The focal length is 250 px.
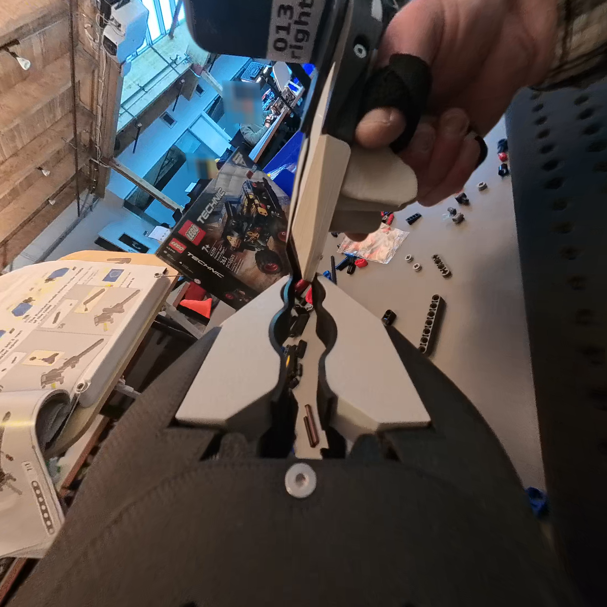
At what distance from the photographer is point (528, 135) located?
22.2cm

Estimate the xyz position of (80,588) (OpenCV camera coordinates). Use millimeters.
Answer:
(-33, 42, 38)

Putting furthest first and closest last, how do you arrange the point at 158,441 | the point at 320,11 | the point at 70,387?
1. the point at 70,387
2. the point at 320,11
3. the point at 158,441

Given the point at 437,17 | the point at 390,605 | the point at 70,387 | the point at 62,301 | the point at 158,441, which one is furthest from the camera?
the point at 62,301

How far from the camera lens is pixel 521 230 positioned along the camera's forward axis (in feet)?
0.626

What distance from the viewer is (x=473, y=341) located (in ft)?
0.610

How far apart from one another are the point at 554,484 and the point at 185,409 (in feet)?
0.544

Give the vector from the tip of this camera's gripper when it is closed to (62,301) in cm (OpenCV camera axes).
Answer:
(-37.5, 1.2, 24.5)

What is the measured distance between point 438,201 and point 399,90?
0.295 feet

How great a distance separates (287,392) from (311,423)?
55 mm

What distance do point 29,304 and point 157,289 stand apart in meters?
0.191

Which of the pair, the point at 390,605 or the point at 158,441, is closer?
the point at 390,605

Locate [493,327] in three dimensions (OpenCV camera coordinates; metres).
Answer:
(0.135, 0.017, 0.181)

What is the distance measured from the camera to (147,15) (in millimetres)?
3337

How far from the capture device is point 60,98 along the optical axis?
4091 mm

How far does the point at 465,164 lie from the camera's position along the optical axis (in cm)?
15.8

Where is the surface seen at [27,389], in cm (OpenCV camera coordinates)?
(-32.1, 10.0, 29.6)

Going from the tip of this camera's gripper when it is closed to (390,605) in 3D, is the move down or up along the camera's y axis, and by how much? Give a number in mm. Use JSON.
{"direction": "down", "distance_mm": 58}

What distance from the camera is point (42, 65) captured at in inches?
139.43

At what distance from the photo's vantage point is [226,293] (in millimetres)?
414

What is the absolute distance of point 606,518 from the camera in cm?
9.9

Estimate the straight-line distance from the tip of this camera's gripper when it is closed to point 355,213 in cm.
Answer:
5.3

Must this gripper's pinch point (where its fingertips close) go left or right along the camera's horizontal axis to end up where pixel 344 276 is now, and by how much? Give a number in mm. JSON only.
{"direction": "right", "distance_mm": 56}

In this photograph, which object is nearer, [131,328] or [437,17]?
[437,17]

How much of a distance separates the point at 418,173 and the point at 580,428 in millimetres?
154

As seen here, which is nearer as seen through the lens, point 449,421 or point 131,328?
point 449,421

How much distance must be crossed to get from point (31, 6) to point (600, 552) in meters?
5.206
